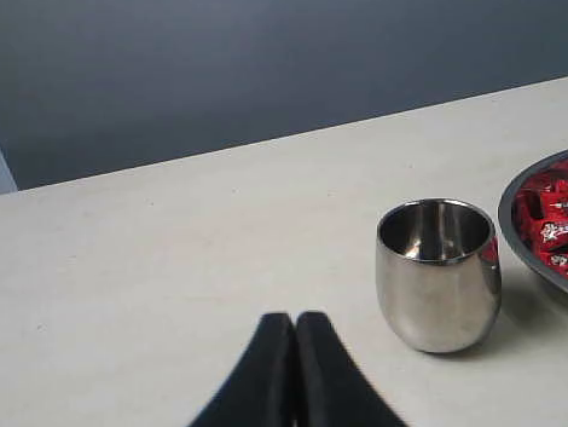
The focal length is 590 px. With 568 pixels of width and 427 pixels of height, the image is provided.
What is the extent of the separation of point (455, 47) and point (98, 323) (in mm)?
724

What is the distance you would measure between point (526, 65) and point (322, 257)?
2.164 ft

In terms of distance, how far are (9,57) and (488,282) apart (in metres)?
0.777

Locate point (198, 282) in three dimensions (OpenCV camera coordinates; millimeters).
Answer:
(-71, 57, 495)

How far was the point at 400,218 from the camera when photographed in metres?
0.414

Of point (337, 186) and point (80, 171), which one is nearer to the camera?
point (337, 186)

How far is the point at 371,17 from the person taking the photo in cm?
89.9

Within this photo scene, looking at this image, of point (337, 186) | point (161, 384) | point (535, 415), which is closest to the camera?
point (535, 415)

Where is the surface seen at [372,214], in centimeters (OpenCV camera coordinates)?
(8.2, 0.1, 54.5)

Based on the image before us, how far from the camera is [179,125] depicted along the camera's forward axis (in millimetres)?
947

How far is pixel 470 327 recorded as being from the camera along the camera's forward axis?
36.3 cm

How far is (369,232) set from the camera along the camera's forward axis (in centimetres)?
52.0

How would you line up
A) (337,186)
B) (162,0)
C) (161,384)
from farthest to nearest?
(162,0), (337,186), (161,384)

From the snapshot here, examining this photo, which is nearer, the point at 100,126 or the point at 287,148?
the point at 287,148

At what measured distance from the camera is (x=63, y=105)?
2.988 ft

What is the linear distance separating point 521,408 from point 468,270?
0.082 metres

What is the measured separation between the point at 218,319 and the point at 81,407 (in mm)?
109

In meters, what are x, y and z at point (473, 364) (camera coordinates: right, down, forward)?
(0.118, 0.094, 0.374)

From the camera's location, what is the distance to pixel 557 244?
42.5 centimetres

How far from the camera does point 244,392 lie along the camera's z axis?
0.086m

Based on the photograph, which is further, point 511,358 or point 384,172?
point 384,172

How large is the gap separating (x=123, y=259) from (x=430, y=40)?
0.627 meters

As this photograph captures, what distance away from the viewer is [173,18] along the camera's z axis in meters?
0.862
